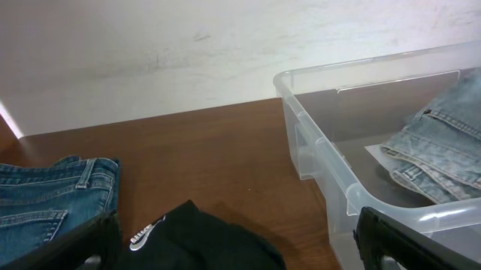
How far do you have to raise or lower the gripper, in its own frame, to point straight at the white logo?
Measured in the wrist cam image, the white logo's vertical distance from the end effector's aim line is 12.1 cm down.
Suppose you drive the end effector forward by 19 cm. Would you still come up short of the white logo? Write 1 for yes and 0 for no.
0
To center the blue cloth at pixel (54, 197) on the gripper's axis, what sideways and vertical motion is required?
To line the gripper up with the blue cloth at pixel (54, 197) in its own frame, it should move 25.5 cm to the left and 14.9 cm down.
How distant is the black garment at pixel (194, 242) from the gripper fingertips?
Distance from the claw tips to the black garment is estimated at 16.5 cm.
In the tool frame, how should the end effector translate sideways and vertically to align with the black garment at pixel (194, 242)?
The sideways and vertical offset from the gripper's axis to the black garment at pixel (194, 242) is 4.5 cm to the left and 12.6 cm down.
